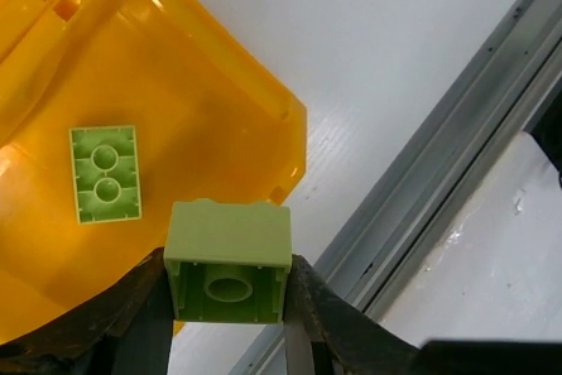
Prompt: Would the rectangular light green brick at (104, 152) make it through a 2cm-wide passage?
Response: No

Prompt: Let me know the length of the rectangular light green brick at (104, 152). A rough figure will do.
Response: 5cm

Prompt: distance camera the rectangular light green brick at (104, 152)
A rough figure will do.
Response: 25cm

